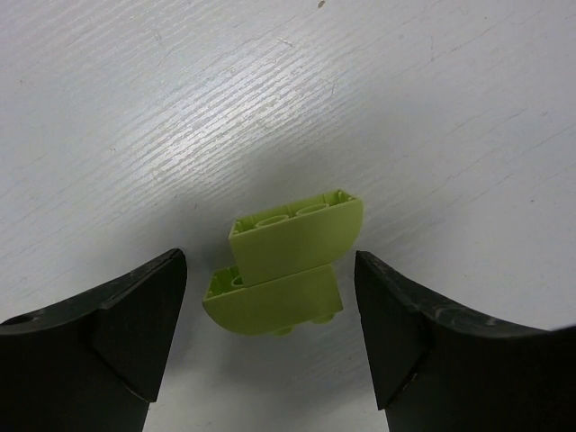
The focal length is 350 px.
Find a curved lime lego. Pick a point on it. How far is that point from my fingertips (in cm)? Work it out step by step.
Where the fingertips would meet: pixel (268, 259), depth ~ 14.9 cm
Curved lime lego: pixel (281, 285), depth ~ 12.3 cm
Forward = object depth - fingertip depth = 12.3 - 14.9 = -2.6 cm
Right of the fingertips ~ 0.5 cm
Down from the fingertips ~ 0.6 cm
Total distance = sqrt(forward**2 + right**2 + down**2) = sqrt((-2.6)**2 + 0.5**2 + 0.6**2) = 2.7 cm
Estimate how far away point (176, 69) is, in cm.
13.7
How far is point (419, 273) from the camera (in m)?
0.160
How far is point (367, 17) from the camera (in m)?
0.138
